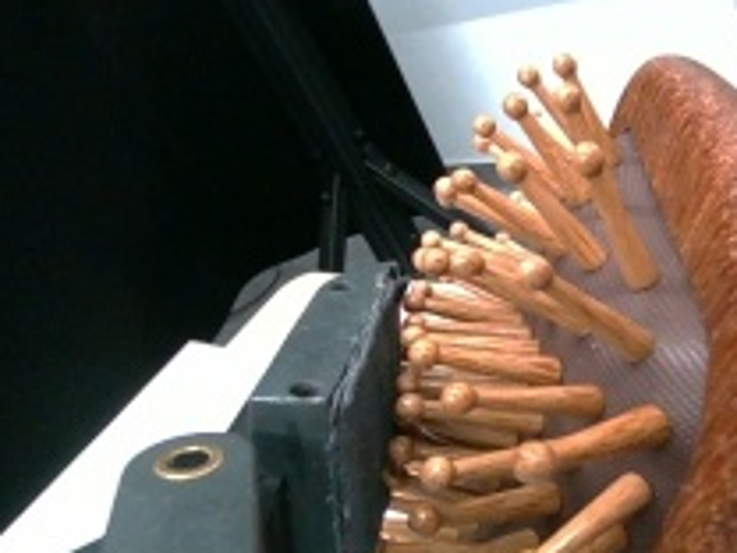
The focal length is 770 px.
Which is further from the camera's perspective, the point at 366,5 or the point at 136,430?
the point at 366,5

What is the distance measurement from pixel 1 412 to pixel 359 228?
697 millimetres

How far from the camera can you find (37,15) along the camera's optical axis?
4.295 ft

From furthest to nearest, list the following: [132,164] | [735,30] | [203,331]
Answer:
1. [203,331]
2. [132,164]
3. [735,30]

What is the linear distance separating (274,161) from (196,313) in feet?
1.106

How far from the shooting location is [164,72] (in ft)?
4.727

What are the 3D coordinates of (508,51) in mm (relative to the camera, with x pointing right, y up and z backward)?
(278, 444, -1492)

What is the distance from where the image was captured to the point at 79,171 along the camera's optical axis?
4.521 feet

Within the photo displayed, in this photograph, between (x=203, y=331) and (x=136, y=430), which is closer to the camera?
(x=136, y=430)

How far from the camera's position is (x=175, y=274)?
1523 millimetres

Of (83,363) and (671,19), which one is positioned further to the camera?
(83,363)

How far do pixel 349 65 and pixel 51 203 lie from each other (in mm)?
552

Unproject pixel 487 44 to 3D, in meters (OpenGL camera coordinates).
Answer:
(0.239, 0.463, -1.515)

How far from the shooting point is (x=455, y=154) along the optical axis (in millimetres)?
1792

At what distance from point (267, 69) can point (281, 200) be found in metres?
0.293

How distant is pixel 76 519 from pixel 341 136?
3.613ft

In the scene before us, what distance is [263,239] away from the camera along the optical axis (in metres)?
1.633

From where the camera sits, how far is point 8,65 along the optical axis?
129.2 cm

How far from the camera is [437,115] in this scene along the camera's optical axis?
1.729 meters

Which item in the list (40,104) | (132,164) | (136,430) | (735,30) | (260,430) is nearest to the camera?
(260,430)

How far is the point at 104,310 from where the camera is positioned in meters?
1.440

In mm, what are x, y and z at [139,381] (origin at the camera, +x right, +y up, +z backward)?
(-407, -191, -1507)

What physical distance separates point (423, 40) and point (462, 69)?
0.328 ft
